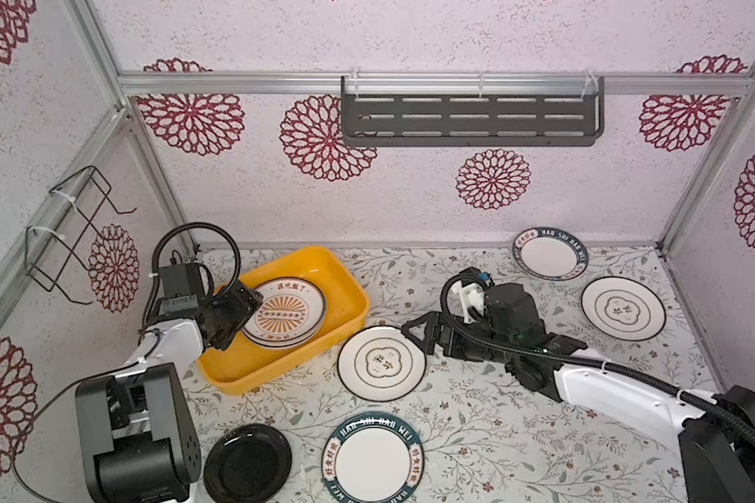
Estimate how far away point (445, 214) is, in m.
1.234
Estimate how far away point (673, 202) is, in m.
1.206
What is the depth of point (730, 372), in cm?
106.3
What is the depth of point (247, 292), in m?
0.894
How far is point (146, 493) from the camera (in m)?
0.499
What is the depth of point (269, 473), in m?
0.873
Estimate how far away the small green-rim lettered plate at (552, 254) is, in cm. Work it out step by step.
Endpoints: (511, 254), (592, 254)
Physical size ≈ 19.4 cm
Size in pixels = 592 − 511 = 81 px
Focal length ≈ 500 px
Depth = focal length × physical size / size in pixels = 500 × 19.4 / 81 = 119.8 cm
